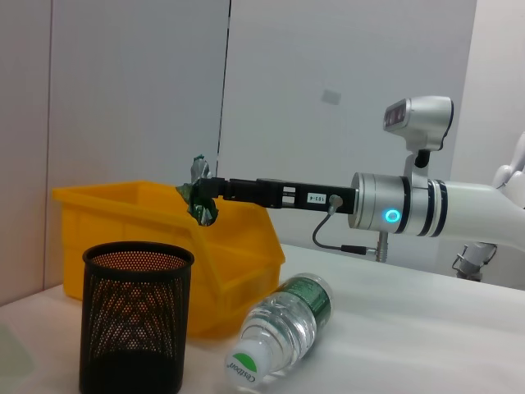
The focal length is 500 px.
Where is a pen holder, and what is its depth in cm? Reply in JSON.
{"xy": [135, 321], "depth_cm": 35.2}
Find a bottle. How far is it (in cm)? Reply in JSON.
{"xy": [279, 332], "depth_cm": 40.9}
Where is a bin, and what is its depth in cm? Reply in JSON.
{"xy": [157, 222], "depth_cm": 47.3}
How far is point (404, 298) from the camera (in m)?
0.663
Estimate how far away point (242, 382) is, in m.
0.378
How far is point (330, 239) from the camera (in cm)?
87.2
